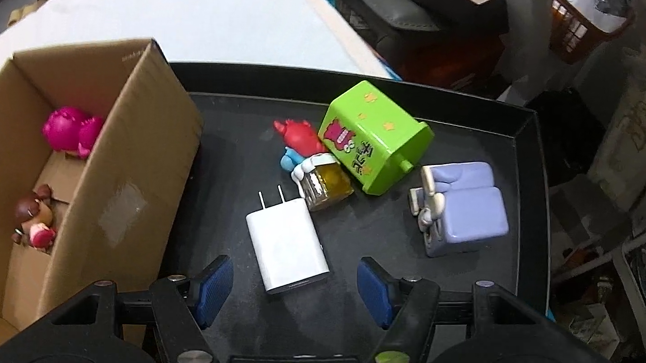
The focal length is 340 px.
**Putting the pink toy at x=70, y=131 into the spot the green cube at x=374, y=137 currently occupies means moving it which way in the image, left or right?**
right

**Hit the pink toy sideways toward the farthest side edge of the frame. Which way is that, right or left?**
right

